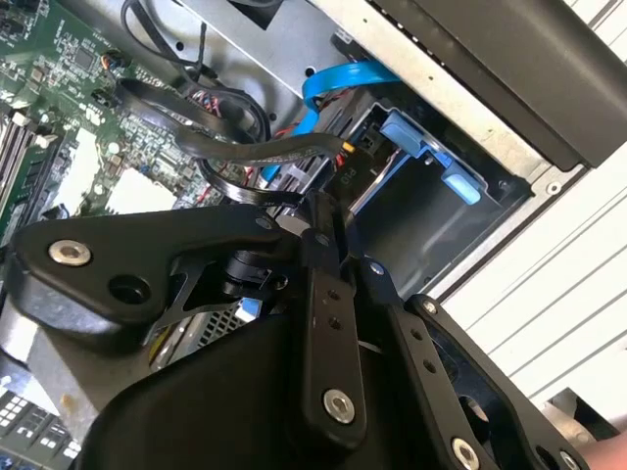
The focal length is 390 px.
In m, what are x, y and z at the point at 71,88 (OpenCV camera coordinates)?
(-0.180, -0.108, 0.286)

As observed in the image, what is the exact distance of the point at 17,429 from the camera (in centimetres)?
31.9

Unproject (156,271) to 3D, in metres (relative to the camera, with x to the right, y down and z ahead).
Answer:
(-0.031, 0.008, 0.078)

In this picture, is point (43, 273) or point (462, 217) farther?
point (462, 217)

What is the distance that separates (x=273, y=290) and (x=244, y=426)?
0.172 ft

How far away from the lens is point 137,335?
7.0 cm

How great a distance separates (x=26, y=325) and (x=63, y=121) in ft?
0.943

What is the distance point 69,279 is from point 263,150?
0.090 meters

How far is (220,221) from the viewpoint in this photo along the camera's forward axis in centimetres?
10.3

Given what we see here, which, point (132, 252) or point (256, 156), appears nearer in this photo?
point (132, 252)

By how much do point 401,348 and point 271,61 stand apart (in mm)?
160

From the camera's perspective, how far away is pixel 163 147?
0.299 m

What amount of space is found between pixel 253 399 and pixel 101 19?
309mm

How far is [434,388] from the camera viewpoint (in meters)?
0.078

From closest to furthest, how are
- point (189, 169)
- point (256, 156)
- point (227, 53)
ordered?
point (256, 156), point (227, 53), point (189, 169)

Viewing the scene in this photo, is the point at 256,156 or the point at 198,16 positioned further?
the point at 198,16

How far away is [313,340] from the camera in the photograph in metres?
0.078

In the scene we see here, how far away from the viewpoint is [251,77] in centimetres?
28.3

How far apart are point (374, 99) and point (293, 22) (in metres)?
0.071

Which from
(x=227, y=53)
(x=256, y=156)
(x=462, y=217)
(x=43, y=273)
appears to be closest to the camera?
(x=43, y=273)

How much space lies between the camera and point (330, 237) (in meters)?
0.128

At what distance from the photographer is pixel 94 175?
31.3 cm

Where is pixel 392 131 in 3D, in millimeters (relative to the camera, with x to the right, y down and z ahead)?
(30, -38, 145)
